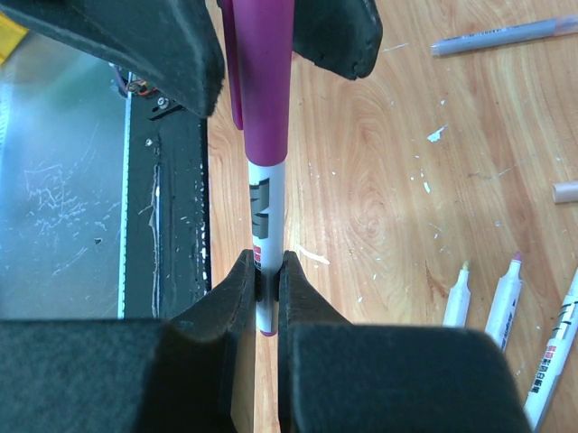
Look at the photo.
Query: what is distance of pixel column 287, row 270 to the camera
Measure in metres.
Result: 0.118 metres
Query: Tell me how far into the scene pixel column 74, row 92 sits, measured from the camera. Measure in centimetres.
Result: 55.9 centimetres
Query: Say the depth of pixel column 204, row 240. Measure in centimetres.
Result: 36.3 centimetres
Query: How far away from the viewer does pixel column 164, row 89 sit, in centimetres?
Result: 7.5 centimetres
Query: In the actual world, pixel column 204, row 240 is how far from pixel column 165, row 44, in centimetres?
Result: 30.8 centimetres
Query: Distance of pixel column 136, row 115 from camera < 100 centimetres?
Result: yes
